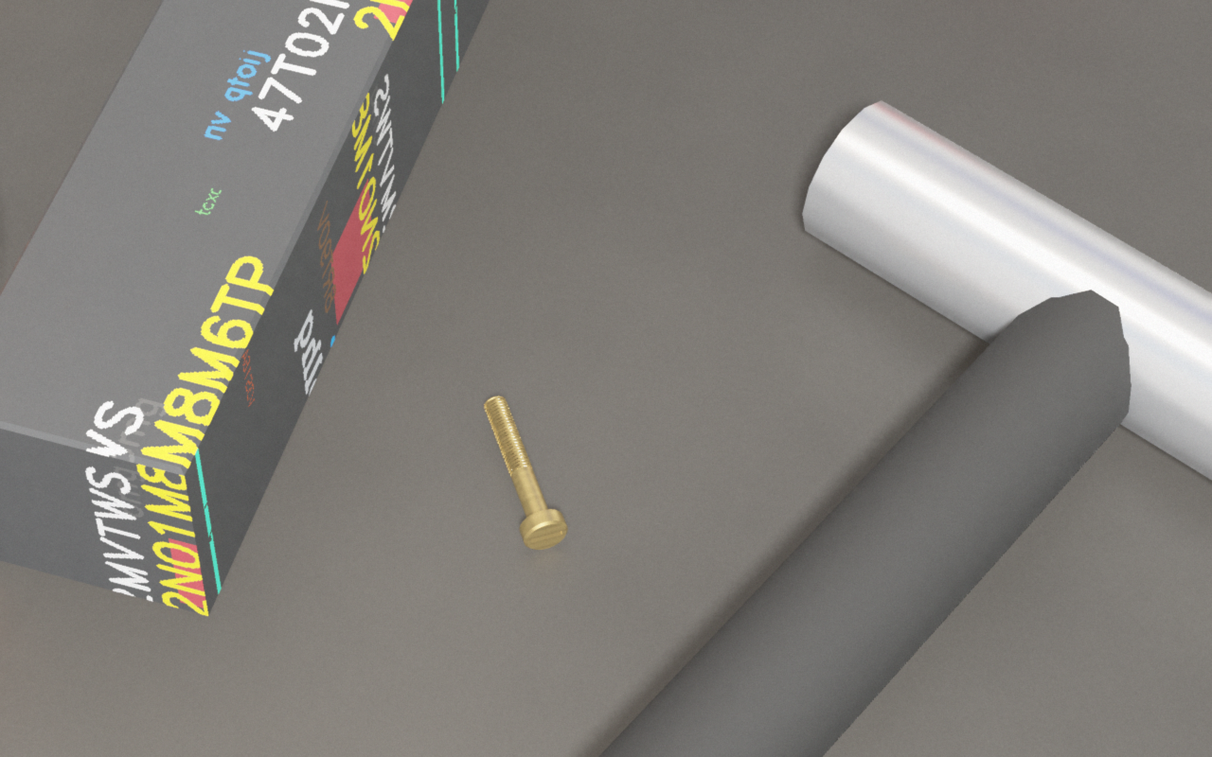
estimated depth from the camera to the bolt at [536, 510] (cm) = 47.5
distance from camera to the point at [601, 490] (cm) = 48.4
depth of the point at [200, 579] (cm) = 45.9
